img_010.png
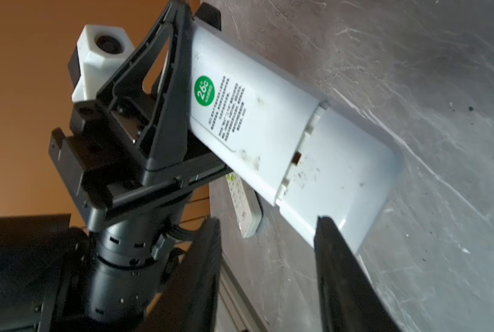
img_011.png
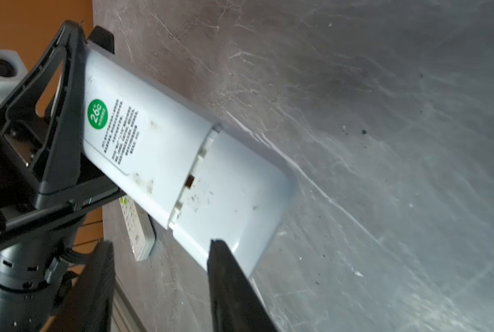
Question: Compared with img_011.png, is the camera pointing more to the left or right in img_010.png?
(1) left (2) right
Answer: (1) left

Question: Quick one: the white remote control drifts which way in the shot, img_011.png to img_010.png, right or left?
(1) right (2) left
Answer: (1) right

